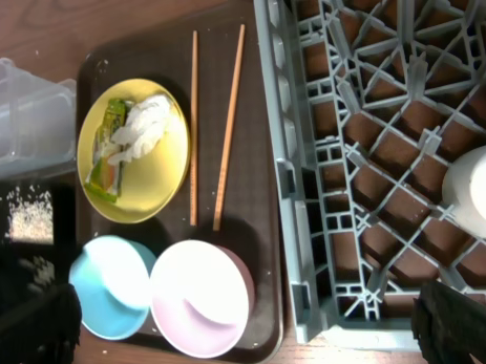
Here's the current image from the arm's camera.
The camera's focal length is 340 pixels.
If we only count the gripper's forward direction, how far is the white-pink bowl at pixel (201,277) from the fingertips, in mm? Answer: about 241 mm
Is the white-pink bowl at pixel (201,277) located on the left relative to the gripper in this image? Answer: yes
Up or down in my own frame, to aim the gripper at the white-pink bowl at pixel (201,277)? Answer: down
